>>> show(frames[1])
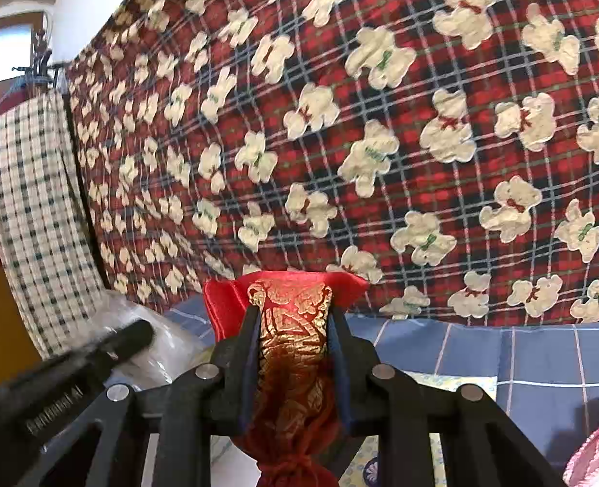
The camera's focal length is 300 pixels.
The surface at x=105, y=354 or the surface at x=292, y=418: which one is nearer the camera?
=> The surface at x=292, y=418
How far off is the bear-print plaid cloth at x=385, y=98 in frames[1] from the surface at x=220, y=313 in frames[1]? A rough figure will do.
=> 264 mm
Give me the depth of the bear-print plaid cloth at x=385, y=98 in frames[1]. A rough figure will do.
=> 272 mm
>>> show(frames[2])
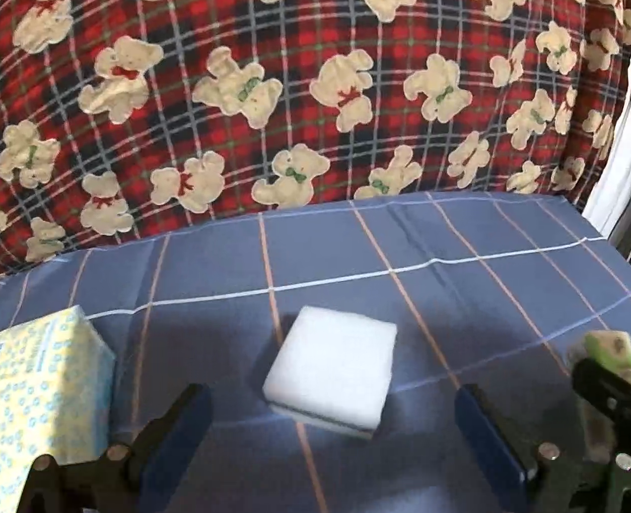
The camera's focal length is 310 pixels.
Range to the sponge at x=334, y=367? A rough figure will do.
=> 134 mm
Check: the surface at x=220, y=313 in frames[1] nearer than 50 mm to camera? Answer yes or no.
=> No
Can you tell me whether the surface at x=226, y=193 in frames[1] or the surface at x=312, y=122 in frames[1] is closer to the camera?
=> The surface at x=312, y=122 in frames[1]
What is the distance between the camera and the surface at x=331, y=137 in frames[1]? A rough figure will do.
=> 320 mm
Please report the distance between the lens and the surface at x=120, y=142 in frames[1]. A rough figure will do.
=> 587 mm
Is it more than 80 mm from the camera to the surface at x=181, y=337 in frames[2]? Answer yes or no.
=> Yes
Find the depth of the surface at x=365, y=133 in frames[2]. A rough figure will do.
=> 275 mm
